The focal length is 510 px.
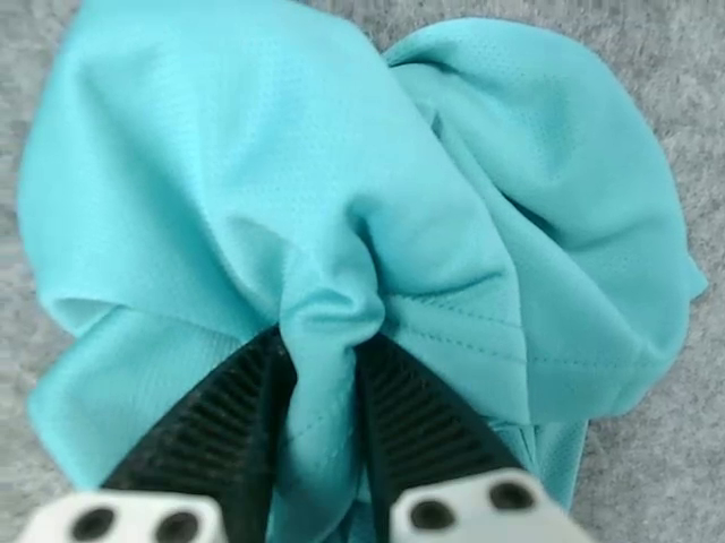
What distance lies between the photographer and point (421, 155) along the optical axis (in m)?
0.107

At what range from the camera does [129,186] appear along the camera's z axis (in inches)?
4.27

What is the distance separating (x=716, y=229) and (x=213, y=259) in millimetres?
143

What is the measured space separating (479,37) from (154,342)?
0.324 ft

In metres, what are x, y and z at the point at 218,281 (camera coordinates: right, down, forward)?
(-0.032, 0.004, 0.118)

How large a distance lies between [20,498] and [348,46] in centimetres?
14.4

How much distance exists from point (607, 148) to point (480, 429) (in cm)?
7.4

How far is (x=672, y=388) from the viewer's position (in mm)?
159

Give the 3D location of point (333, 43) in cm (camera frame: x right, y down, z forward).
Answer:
(-0.4, -4.4, 10.2)

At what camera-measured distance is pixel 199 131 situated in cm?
10.6

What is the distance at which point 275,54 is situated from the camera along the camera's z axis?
3.90 inches

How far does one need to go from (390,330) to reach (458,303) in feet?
0.057

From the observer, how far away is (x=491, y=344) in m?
0.120

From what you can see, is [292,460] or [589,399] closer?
[292,460]

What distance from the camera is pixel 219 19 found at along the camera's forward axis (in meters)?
0.099

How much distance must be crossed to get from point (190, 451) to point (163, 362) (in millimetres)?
36

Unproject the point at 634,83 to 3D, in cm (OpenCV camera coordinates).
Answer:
(7.6, -4.9, 14.1)

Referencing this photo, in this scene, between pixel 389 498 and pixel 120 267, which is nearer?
pixel 389 498

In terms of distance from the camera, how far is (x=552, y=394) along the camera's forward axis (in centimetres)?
13.3

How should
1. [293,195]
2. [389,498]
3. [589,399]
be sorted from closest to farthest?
[389,498]
[293,195]
[589,399]

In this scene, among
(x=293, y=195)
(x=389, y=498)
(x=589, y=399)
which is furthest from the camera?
(x=589, y=399)

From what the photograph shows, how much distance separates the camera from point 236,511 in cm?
7.8
